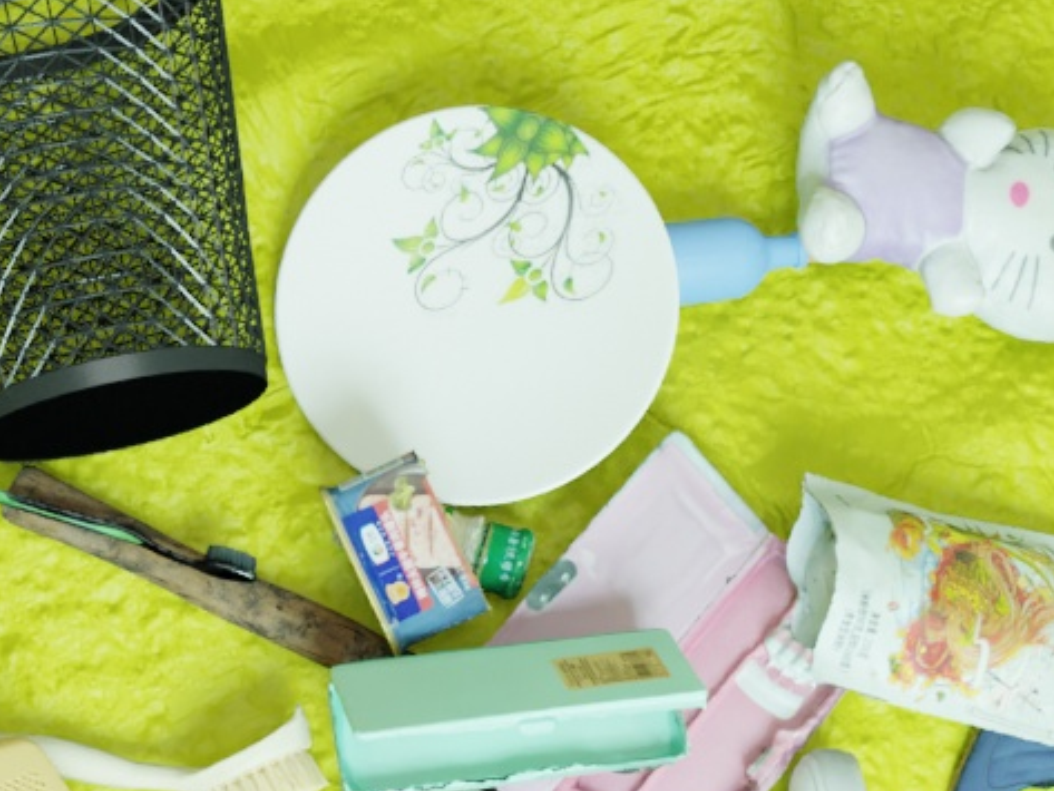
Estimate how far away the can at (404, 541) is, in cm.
109.5
